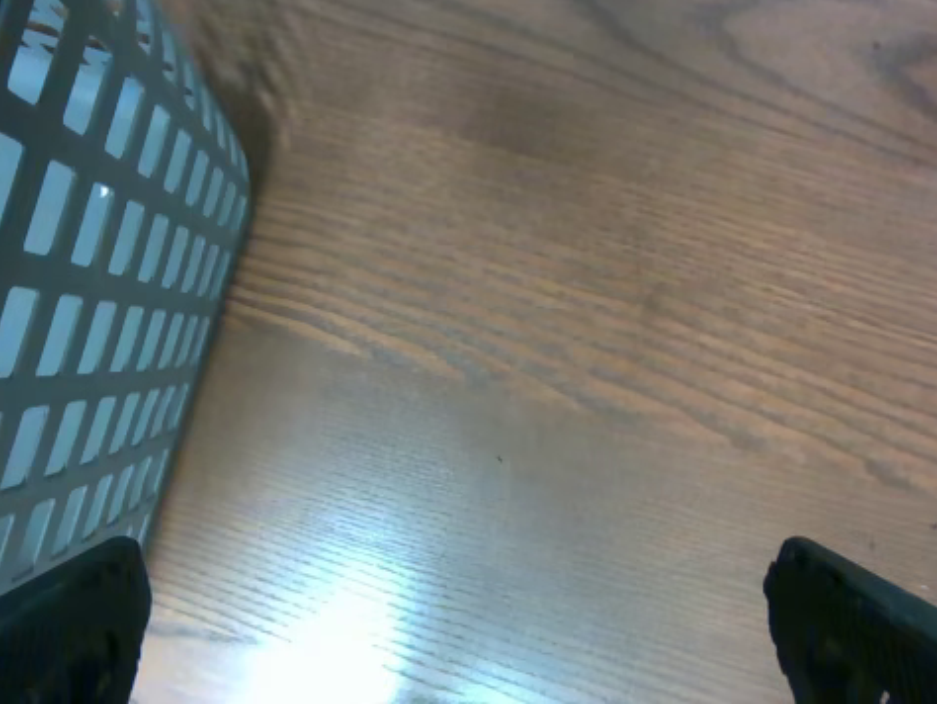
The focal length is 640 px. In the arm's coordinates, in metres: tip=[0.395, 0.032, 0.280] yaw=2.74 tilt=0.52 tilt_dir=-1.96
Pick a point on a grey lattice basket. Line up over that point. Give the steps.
Grey lattice basket: at (32, 173)
Going straight down, the gripper lands at: (448, 437)
Offset right in the picture ≈ -0.112 m
Offset up in the picture ≈ 0.085 m
Picture right, in the arm's axes = (cos(yaw), sin(yaw)) = (cos(2.74), sin(2.74)) = (-0.920, 0.391)
Picture up, in the arm's axes = (-sin(yaw), cos(yaw)) = (-0.391, -0.920)
Move = offset right × picture right + offset up × picture up = -0.112 × (-0.920, 0.391) + 0.085 × (-0.391, -0.920) = (0.070, -0.122) m
Target = tip + move = (0.395, 0.032) + (0.070, -0.122) = (0.465, -0.090) m
Length of the move = √(0.070² + (-0.122)²) = 0.141 m
Lined up already (within 0.02 m)? 0.141 ≥ 0.02, so no
